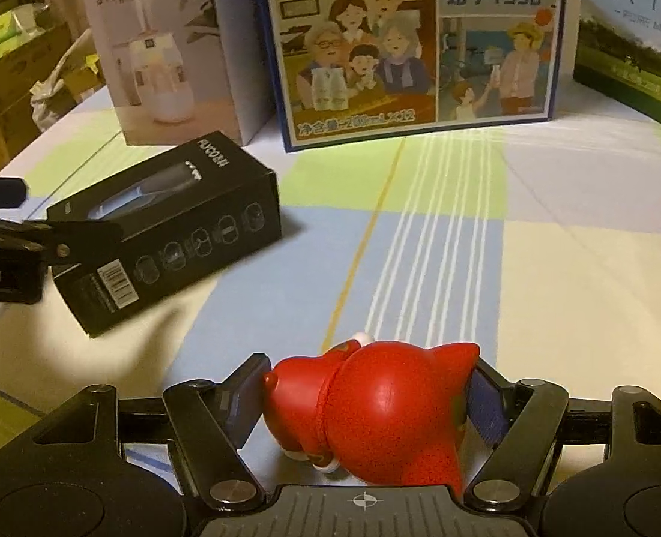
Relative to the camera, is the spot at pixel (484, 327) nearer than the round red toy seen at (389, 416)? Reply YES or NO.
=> NO
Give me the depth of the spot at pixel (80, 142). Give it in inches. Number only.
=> 16.4
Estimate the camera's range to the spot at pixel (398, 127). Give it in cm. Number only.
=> 32.9
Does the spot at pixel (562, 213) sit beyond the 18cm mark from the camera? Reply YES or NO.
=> YES
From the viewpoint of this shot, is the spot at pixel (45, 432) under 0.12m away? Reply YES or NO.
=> YES
